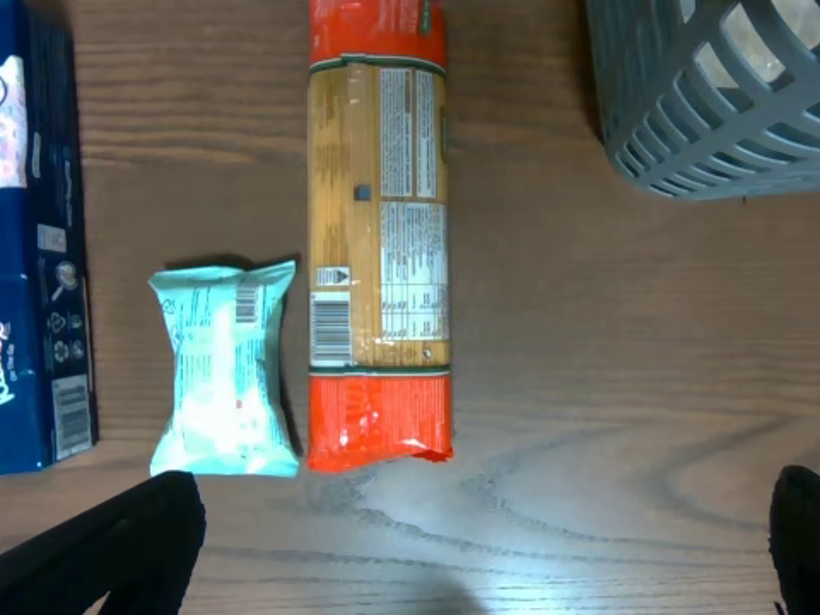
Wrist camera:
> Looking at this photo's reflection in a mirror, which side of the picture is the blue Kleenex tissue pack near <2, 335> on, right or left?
Right.
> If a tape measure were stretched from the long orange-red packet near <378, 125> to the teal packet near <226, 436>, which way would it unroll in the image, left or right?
Left.
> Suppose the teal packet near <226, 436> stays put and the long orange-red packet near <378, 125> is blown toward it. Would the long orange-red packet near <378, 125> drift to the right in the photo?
No.
